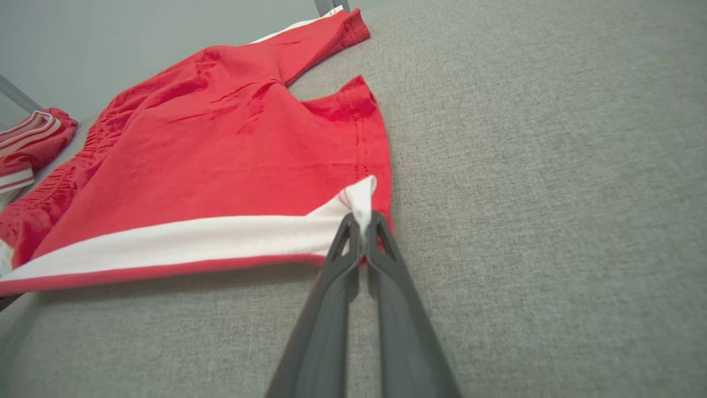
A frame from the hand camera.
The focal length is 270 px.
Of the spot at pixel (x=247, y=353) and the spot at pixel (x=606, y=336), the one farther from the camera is the spot at pixel (x=247, y=353).
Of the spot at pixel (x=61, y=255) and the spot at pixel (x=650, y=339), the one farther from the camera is the spot at pixel (x=61, y=255).
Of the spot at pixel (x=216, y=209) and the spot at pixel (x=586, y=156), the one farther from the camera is the spot at pixel (x=216, y=209).
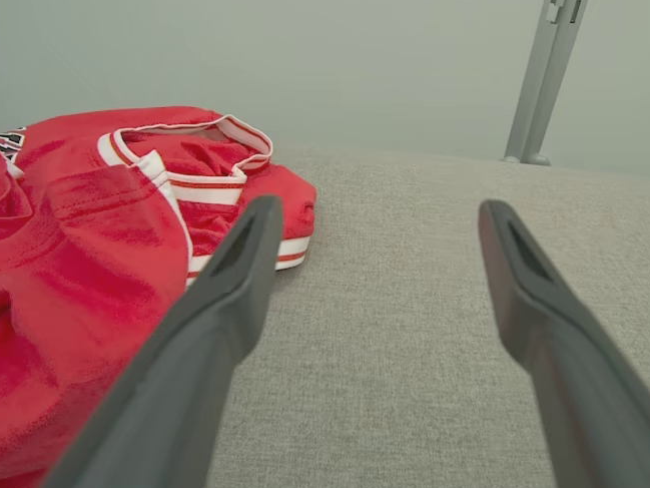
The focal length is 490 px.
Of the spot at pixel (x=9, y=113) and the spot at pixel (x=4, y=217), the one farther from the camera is the spot at pixel (x=9, y=113).
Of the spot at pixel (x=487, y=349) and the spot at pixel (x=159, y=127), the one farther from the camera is the spot at pixel (x=159, y=127).
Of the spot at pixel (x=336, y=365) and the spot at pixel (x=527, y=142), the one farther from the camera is the spot at pixel (x=527, y=142).
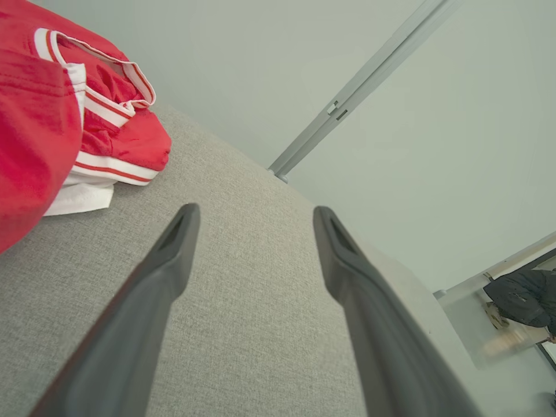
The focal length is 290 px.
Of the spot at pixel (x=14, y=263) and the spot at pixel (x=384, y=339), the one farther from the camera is the spot at pixel (x=14, y=263).
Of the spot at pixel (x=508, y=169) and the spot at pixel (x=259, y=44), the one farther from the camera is the spot at pixel (x=508, y=169).
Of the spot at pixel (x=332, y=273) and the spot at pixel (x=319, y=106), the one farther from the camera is the spot at pixel (x=319, y=106).
